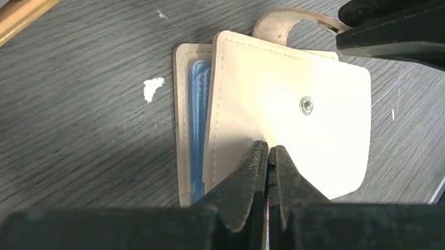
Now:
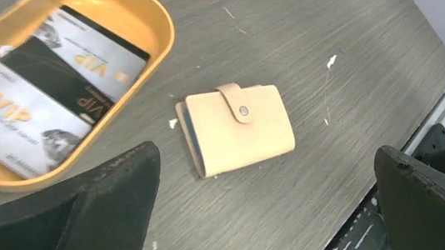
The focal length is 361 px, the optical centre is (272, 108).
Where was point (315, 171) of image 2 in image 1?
[365, 197]
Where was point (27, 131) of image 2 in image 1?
out of view
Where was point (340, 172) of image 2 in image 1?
[390, 197]
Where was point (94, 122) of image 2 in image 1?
out of view
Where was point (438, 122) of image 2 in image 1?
out of view
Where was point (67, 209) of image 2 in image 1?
on the gripper
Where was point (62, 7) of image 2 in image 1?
out of view
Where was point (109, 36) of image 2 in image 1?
out of view
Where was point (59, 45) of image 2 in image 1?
out of view
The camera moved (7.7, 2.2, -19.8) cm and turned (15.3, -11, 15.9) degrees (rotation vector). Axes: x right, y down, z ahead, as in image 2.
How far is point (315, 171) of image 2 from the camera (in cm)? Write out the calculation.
In image 1: (365, 197)
Lens distortion: small
With the camera's turn undone = (365, 197) rotated by (-15.3, 11, -15.9) degrees = (499, 274)
Parallax in x = 499 − 315 = 184 px
Pixels from centre = 499 − 272 = 227 px
Depth = (focal length × move right − pixels from centre × move ahead) / parallax = (361 × 7.7 − 227 × (-19.8)) / 184 = (2779.7 − (-4494.6)) / 184 = 7274.3 / 184 = 39.5 cm
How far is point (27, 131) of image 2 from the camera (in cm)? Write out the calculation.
In image 1: out of view, so can't triangulate
Estimated depth ≈ 25.5 cm
